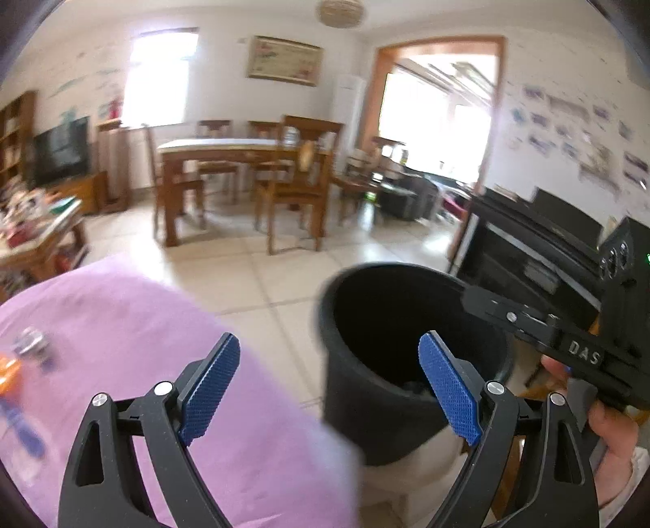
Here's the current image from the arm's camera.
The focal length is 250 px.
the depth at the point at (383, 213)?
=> 291.3 cm.
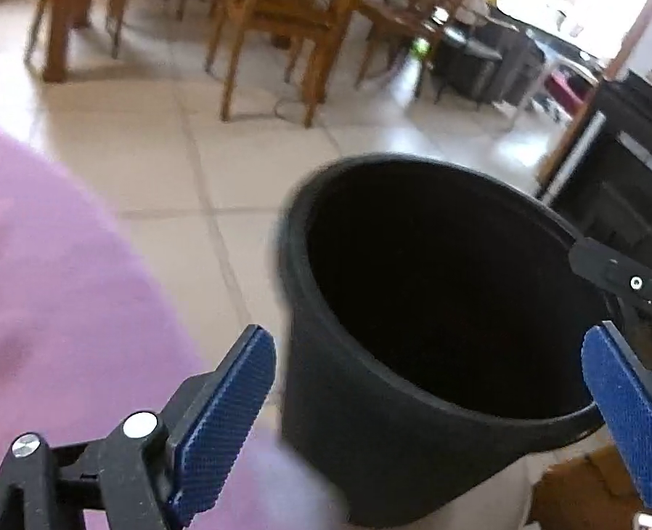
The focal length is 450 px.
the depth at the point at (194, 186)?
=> 138.9 cm.
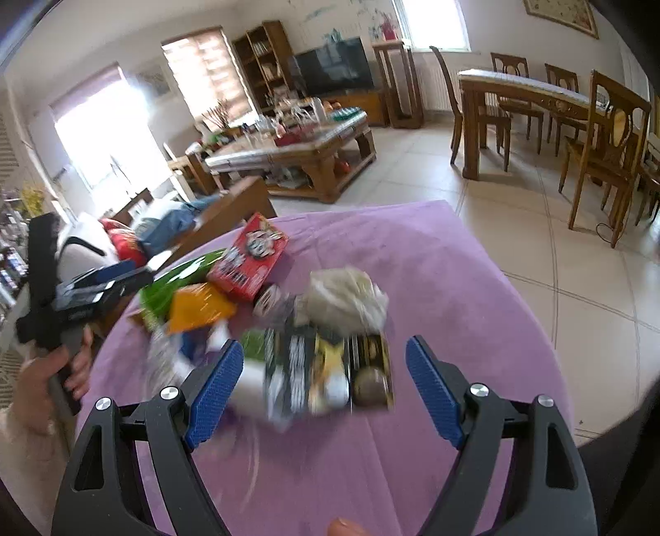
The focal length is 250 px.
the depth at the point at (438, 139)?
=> 203.7 cm.
